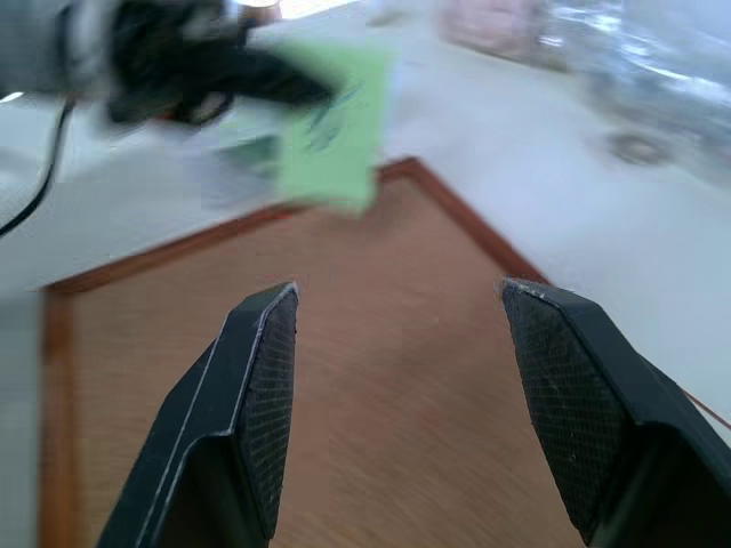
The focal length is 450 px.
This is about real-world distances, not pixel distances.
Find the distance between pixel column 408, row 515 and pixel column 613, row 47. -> Somewhere around 46.2 cm.
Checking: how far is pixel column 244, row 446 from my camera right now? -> Close to 6.1 cm.
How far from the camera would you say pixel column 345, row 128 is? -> Maybe 24.2 cm.
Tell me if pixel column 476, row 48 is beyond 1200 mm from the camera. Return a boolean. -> False
